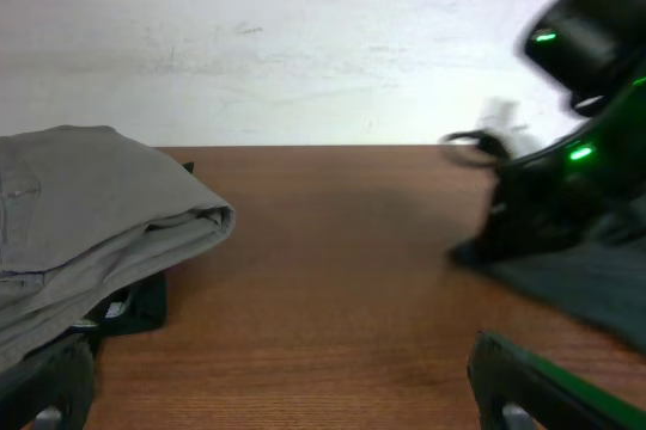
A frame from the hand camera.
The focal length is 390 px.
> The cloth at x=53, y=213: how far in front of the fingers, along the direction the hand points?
Roughly 0.203 metres ahead of the tips.
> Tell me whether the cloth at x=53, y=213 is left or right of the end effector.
Looks like left.
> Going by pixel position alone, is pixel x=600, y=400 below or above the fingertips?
Pixel x=600, y=400 appears below the fingertips in the image.
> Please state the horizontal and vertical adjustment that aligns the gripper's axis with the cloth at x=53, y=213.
The gripper should go 0.182 metres left and 0.060 metres down.
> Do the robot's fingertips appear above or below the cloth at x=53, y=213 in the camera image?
In the camera image, the robot's fingertips are below the cloth at x=53, y=213.
